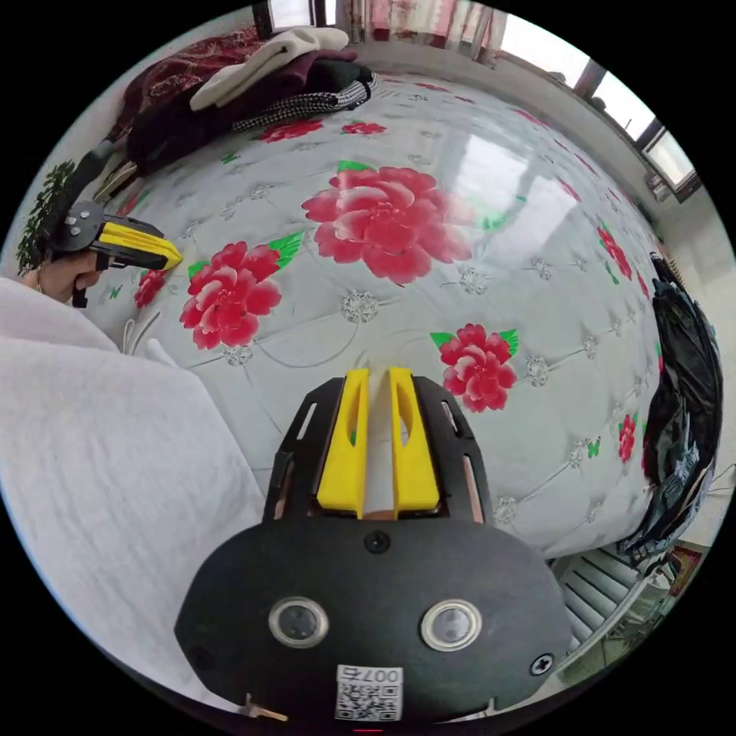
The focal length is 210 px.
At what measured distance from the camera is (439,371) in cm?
16.2

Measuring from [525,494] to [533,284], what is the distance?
20.8 centimetres

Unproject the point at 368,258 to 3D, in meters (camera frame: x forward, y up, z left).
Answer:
(0.172, 0.103, 0.002)

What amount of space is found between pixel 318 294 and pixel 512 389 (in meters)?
0.183

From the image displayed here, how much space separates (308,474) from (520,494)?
0.191 m

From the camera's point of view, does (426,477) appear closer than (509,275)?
Yes

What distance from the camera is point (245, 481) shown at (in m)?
0.146

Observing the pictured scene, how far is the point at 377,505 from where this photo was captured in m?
0.147

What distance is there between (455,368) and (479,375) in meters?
0.023

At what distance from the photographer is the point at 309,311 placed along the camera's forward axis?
0.165 metres

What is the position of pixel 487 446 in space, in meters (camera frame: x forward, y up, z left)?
(0.154, -0.057, -0.096)

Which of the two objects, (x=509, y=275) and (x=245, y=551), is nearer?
(x=245, y=551)

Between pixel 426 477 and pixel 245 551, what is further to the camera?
pixel 426 477

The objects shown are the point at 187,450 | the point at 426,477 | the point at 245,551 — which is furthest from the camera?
the point at 187,450

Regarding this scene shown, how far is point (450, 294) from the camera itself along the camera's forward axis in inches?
6.68

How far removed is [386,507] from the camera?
14.7 centimetres

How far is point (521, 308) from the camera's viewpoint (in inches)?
6.71

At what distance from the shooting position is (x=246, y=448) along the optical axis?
150mm

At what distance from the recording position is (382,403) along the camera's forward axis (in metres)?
0.157

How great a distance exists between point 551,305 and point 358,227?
21.5 centimetres

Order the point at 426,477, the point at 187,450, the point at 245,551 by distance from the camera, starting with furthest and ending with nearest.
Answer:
the point at 187,450
the point at 426,477
the point at 245,551

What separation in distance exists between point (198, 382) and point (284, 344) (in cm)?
9.0

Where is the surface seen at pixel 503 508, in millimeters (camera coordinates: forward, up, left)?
(146, -117, -117)
